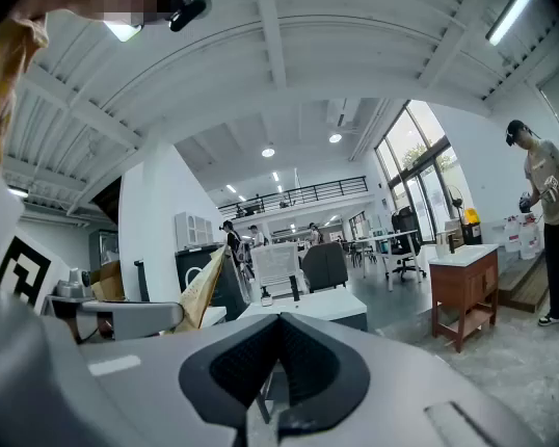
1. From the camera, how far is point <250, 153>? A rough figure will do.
Around 641 centimetres.
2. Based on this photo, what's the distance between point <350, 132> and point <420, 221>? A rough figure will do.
My estimate is 411 centimetres.
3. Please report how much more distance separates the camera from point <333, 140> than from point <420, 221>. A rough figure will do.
Roughly 180 centimetres.
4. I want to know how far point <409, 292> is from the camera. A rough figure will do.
The depth is 144 centimetres.
